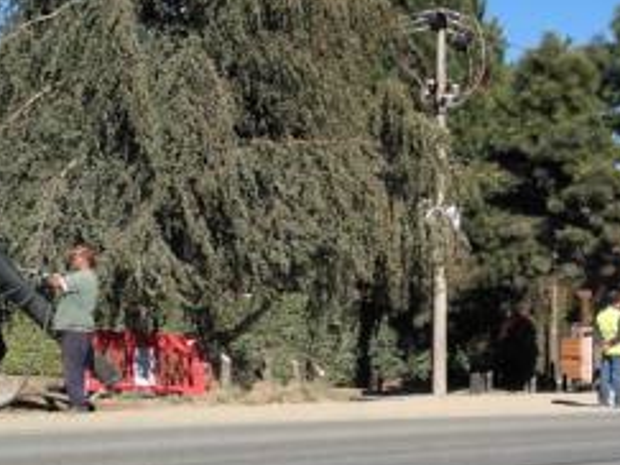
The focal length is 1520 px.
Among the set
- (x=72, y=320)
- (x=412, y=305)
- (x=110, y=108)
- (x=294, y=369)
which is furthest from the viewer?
(x=412, y=305)

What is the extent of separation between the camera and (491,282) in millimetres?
36423

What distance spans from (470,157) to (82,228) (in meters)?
18.6

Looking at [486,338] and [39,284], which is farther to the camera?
[486,338]

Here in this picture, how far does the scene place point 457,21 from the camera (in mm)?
31450

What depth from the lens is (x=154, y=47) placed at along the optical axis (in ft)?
72.8

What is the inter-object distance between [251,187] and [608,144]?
16.2m

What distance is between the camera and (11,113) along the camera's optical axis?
72.7 ft

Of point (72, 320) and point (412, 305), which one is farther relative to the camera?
point (412, 305)

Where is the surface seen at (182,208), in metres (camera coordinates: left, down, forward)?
(1.76, -0.34, 21.67)

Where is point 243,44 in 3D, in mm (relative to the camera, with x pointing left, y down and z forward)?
(956, -2762, 22640)

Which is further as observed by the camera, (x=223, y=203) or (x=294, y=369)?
(x=294, y=369)

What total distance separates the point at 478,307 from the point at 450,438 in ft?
71.4

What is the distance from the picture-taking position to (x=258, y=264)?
22.2 metres

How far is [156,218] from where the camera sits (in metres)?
22.0

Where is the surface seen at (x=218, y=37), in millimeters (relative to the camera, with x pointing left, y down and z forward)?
(1331, -2880, 22733)

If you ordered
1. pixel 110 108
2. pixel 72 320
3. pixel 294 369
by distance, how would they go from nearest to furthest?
pixel 72 320, pixel 110 108, pixel 294 369

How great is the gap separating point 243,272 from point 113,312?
6.36 ft

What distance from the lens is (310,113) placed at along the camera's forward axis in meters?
23.0

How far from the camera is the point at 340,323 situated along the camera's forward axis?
2872 cm

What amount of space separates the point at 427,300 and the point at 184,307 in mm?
11222

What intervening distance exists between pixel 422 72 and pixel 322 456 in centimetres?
2171

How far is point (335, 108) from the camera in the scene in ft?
76.2
